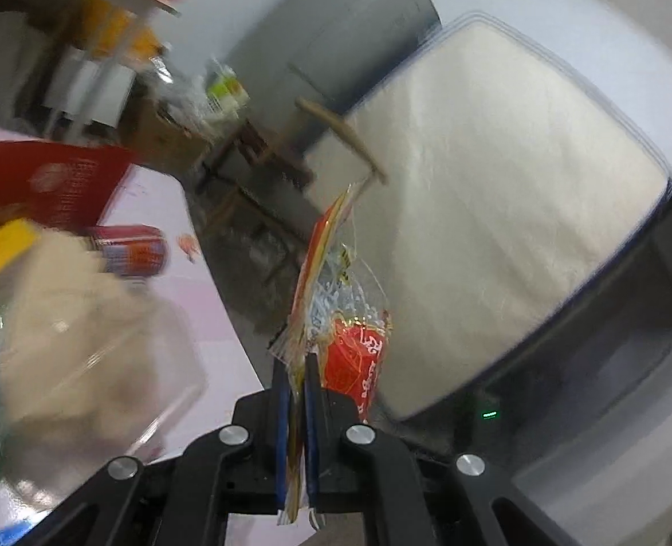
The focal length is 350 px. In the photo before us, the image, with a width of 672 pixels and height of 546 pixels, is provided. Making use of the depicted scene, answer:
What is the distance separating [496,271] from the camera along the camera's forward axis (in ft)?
4.693

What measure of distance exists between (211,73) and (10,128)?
1321 millimetres

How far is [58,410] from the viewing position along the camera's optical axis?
139 millimetres

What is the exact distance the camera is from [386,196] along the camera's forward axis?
1684 millimetres

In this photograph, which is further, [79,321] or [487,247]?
[487,247]

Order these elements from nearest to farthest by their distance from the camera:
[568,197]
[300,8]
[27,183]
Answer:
[27,183] < [568,197] < [300,8]

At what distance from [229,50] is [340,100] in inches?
31.92

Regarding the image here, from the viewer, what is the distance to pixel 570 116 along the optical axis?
52.11 inches

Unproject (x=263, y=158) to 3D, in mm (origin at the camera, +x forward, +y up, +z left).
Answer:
(1249, 427, 260)

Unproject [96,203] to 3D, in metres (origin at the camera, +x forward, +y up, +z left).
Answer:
(0.297, 0.075, 0.243)

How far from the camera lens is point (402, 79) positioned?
1740 millimetres

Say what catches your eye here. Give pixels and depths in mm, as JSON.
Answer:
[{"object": "red packet", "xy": [26, 184], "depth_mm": 206}]

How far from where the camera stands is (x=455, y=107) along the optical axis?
1.591 metres

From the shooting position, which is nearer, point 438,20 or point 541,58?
point 541,58

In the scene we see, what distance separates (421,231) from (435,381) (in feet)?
2.227

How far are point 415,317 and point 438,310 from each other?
109 mm

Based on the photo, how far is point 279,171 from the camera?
1423 millimetres

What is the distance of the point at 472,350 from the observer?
143.2 cm
